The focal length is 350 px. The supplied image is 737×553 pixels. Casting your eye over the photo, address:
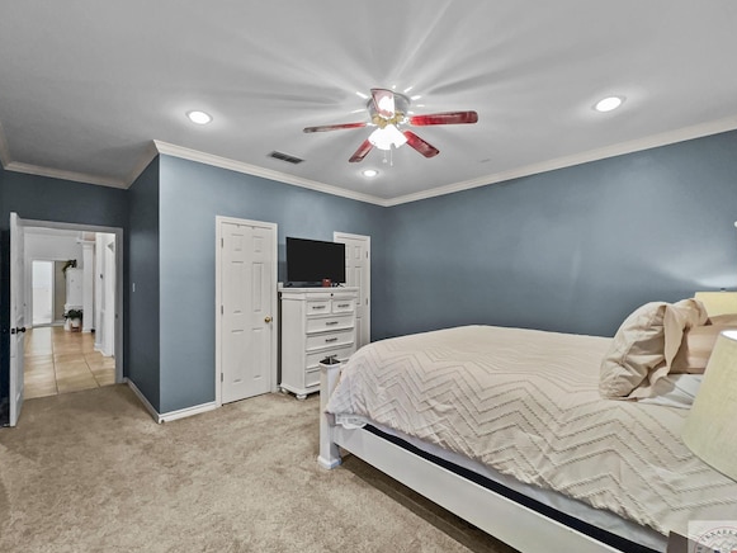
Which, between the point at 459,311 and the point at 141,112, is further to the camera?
the point at 459,311

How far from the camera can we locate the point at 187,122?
2735 millimetres

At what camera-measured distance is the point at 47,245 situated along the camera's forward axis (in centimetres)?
885

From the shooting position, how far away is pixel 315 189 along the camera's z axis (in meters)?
4.46

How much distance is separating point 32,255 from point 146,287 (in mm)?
8287

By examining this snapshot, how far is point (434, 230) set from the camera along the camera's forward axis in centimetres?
487

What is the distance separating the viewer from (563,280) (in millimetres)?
3739

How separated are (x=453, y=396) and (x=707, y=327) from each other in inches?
39.9

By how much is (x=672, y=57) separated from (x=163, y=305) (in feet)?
13.5

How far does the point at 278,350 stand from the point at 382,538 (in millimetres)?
2612

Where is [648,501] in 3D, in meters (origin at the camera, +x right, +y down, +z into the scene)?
(0.88, 0.71, 1.12)

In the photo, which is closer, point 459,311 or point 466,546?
point 466,546

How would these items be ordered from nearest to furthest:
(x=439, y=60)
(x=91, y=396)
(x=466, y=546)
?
1. (x=466, y=546)
2. (x=439, y=60)
3. (x=91, y=396)

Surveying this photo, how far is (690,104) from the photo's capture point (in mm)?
2614

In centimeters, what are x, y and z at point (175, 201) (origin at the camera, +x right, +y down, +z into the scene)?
(-184, -72, 323)

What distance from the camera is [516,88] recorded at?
236 centimetres

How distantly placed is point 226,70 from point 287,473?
259cm

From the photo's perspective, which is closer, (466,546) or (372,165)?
(466,546)

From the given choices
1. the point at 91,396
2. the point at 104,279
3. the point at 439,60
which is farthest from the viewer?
the point at 104,279

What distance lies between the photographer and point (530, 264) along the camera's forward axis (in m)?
3.98

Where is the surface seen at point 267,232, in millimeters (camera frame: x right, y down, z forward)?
(-1167, -499, 3915)

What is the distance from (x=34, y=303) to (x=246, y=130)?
1111cm

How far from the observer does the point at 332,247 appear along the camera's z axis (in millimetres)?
4448
